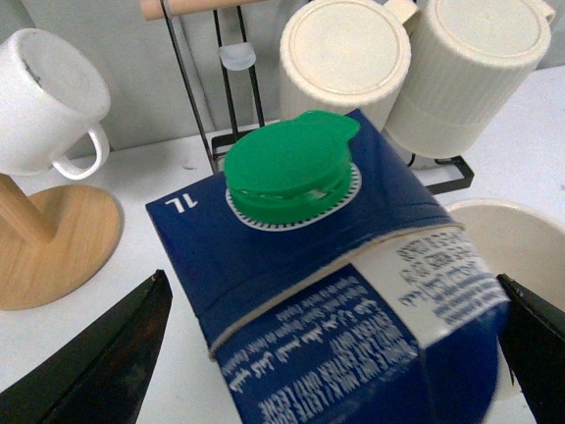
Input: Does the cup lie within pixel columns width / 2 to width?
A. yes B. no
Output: B.
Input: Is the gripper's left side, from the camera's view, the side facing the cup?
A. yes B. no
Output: A.
